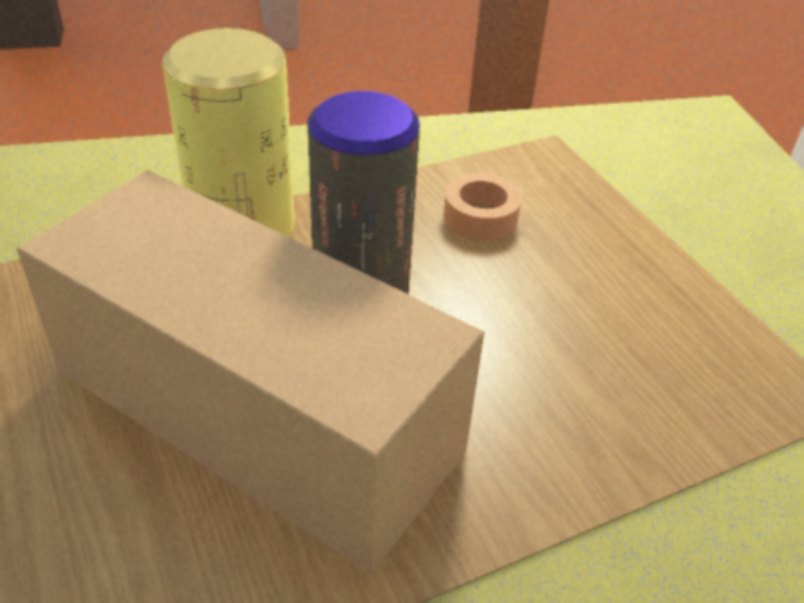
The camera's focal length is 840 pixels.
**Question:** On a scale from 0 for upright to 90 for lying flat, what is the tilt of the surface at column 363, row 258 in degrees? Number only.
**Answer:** 0

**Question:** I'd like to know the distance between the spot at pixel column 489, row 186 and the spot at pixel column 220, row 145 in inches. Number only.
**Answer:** 7.4

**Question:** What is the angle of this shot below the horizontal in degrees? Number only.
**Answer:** 43

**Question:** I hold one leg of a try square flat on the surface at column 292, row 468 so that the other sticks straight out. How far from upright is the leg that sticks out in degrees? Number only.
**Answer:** 90

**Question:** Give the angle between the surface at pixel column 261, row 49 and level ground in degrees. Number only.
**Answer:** 0

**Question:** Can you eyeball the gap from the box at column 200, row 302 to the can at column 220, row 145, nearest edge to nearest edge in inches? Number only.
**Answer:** 1.4

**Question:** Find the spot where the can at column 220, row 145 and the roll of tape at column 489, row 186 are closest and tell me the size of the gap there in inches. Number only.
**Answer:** 3.9

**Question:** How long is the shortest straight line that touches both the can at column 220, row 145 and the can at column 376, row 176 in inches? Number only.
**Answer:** 2.1

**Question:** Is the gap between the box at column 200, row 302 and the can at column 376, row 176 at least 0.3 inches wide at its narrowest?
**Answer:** yes

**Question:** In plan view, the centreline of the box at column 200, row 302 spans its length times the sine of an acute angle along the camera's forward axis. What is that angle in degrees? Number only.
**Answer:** 34

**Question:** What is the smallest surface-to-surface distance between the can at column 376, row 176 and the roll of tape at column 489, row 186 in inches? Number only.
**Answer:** 3.0

